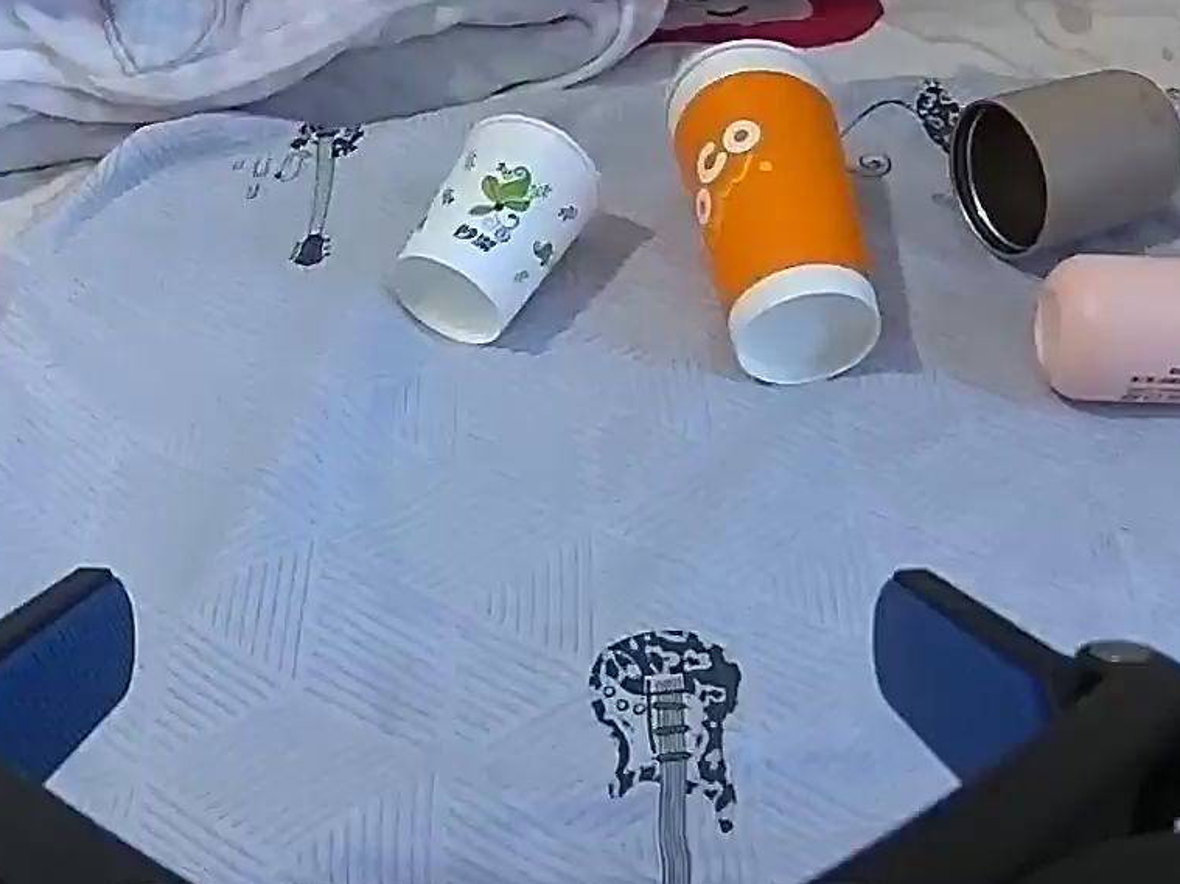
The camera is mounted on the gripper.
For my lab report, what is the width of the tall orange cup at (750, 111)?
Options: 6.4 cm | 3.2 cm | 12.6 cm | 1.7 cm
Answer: 6.4 cm
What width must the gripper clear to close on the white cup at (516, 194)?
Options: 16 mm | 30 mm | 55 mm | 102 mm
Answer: 55 mm
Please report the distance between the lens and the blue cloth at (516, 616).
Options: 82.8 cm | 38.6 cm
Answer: 38.6 cm
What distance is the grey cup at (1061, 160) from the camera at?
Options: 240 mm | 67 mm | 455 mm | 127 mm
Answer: 455 mm
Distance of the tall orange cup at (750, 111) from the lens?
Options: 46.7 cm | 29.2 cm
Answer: 46.7 cm
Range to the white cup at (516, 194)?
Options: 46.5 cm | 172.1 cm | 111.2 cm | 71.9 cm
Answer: 46.5 cm
